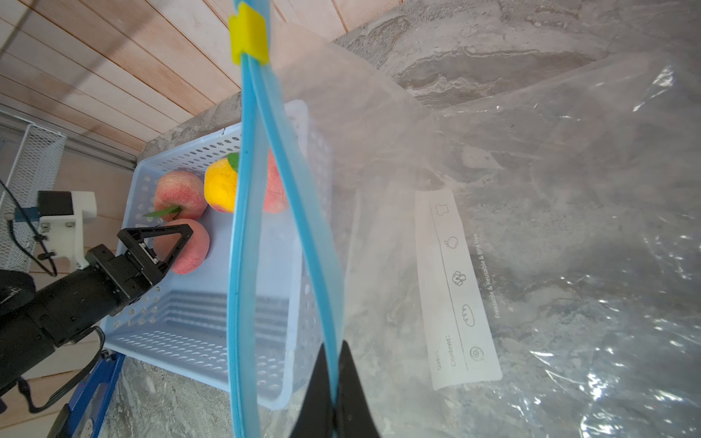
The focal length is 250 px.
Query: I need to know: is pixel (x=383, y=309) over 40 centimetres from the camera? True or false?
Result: false
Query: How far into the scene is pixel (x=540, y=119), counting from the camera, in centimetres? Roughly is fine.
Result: Roughly 22 centimetres from the viewpoint.
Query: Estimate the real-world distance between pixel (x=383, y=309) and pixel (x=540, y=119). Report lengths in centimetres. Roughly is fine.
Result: Around 22 centimetres.
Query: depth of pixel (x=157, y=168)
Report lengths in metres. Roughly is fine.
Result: Approximately 0.41 metres.
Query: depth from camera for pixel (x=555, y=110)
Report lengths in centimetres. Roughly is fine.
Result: Around 21 centimetres.
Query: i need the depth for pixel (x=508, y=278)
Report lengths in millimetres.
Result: Approximately 203 millimetres.
